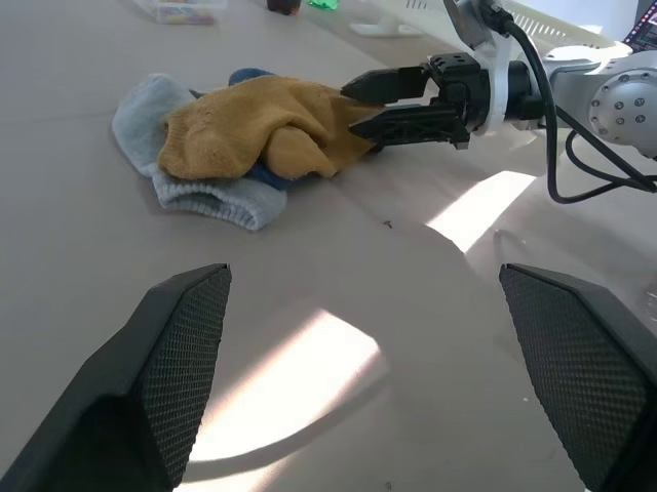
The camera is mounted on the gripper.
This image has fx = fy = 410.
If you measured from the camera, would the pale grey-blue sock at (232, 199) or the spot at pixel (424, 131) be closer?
The pale grey-blue sock at (232, 199)

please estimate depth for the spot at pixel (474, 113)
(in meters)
0.307 m

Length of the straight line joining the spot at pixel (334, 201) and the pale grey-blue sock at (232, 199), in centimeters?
8.2 cm

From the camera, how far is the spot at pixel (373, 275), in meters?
0.255 m

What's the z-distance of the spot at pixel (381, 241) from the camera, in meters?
0.282 m

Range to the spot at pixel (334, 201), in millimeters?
304 mm

